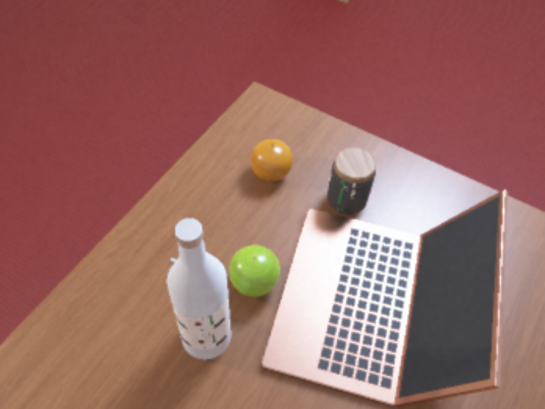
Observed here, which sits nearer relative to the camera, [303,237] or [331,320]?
[331,320]

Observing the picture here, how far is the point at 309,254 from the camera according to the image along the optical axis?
0.936 m

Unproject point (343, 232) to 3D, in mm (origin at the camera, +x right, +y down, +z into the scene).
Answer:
(125, 49, 964)

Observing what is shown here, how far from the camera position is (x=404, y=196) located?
3.380 ft

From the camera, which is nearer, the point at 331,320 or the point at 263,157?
the point at 331,320

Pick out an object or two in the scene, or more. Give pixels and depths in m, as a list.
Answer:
- laptop (395, 307): 0.882 m
- jar (351, 180): 0.923 m
- bottle (199, 293): 0.677 m

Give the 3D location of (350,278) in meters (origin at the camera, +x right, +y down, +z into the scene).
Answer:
(0.128, 0.122, 0.912)

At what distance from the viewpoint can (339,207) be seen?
987 mm

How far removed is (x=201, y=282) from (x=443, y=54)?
2.217 m

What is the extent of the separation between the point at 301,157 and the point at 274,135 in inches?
3.04

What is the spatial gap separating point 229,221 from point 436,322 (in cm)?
39.1

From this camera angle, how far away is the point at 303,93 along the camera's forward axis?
2.361 m

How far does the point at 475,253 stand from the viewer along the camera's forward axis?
0.804 m

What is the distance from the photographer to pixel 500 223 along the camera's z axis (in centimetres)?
78.9

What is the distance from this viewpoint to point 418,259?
3.047 feet

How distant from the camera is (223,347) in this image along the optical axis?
82.9 centimetres

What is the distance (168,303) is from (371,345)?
0.329 meters
